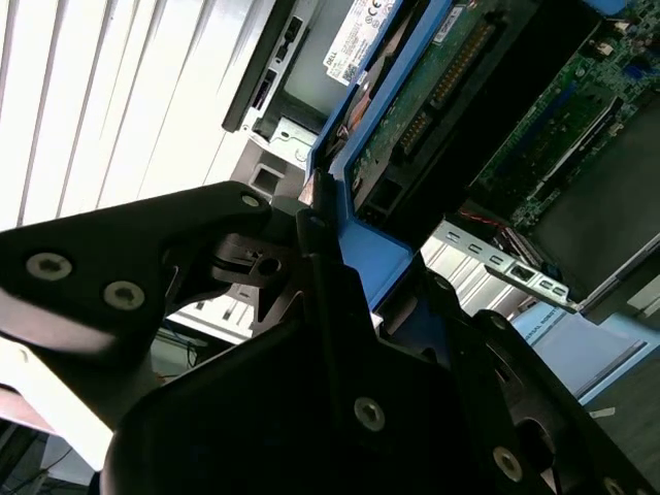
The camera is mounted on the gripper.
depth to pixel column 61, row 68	40.7 centimeters.
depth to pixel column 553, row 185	45.6 centimeters.
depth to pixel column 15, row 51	39.8 centimeters.
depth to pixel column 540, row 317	53.0 centimeters.
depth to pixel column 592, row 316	35.6 centimeters.
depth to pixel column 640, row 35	37.9 centimeters.
